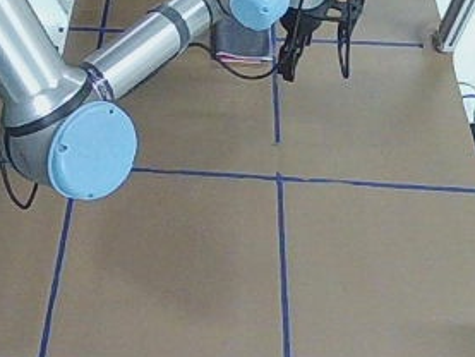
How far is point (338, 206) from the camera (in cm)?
120.2
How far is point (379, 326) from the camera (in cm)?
106.2
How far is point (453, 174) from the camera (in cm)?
124.7
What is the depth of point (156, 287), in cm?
110.6
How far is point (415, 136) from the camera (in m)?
1.306
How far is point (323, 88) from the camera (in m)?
1.383
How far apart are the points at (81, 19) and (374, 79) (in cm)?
69.0
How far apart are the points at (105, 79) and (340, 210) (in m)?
0.549
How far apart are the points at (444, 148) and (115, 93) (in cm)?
74.0
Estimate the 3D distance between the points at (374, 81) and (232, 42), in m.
0.326
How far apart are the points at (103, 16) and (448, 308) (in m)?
0.978
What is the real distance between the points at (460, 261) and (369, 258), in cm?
16.1
